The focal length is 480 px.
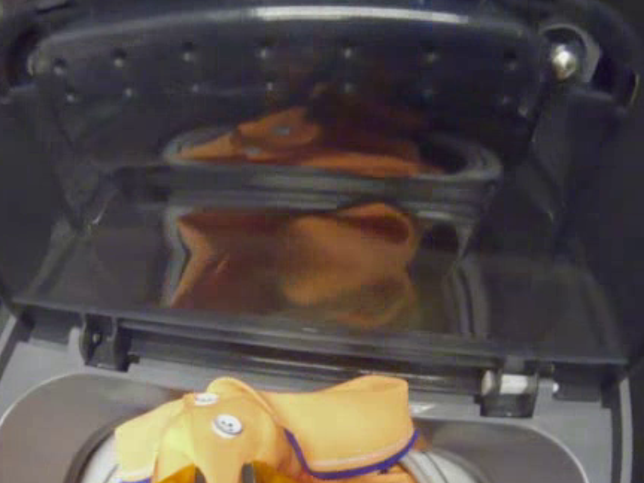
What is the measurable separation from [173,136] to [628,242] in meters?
0.181

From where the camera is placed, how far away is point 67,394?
0.804 feet

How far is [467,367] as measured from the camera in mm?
242

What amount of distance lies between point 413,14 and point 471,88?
0.097ft

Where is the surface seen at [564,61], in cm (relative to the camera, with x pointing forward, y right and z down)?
(11.5, 7.2, -5.9)

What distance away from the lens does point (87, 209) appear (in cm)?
17.7

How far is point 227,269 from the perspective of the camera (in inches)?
7.88

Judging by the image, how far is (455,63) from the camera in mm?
120

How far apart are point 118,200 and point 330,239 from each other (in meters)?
0.082

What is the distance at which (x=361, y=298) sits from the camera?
207 mm

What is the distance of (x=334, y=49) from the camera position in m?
0.120

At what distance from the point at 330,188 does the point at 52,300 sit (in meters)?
0.178

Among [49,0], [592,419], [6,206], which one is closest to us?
[49,0]

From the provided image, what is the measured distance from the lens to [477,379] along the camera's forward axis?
243 millimetres

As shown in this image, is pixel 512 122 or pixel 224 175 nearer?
pixel 512 122

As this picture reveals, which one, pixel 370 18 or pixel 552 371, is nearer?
pixel 370 18

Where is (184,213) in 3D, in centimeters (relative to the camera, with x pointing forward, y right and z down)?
(17.6, -5.2, -1.2)

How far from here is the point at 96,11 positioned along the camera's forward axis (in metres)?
0.111

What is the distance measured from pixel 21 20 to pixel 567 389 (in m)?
0.307

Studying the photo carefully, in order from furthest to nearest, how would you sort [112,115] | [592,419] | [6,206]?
1. [592,419]
2. [6,206]
3. [112,115]

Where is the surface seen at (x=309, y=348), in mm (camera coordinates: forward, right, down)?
(244, -6, 63)

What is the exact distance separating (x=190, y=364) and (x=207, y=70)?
7.56 inches
